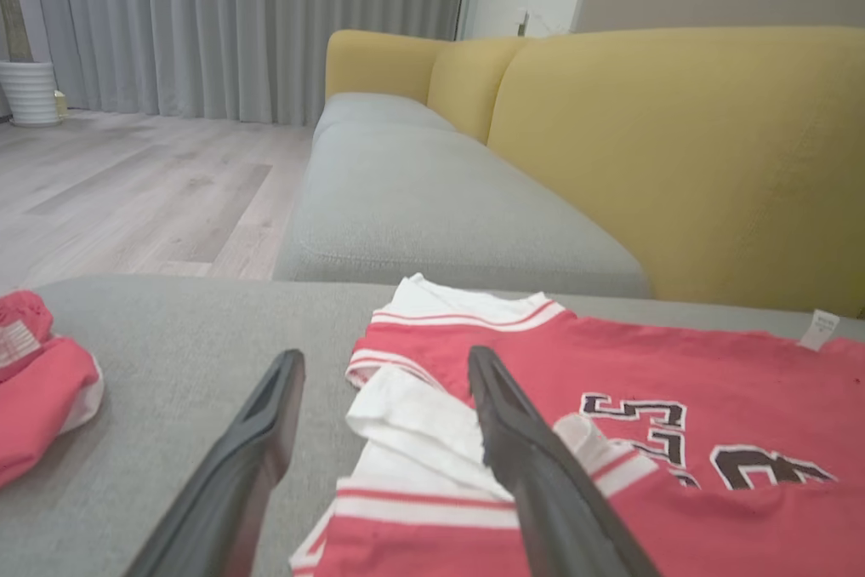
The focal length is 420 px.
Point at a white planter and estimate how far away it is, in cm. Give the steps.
Location: (29, 93)
Edges: (6, 95), (55, 89)
Size in pixels = √((55 - 6)² + (95 - 89)²) = 49 px
Real size ≈ 28.2 cm
Depth = focal length × real size / size in pixels = 420 × 28.2 / 49 = 241.7 cm
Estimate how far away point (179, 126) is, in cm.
293.6
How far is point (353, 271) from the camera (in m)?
0.55
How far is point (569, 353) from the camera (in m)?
0.31
